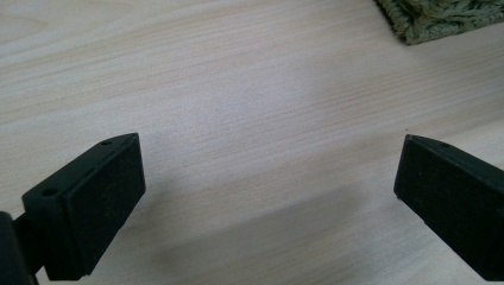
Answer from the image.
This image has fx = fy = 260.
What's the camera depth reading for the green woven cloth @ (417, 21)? 4.9in.
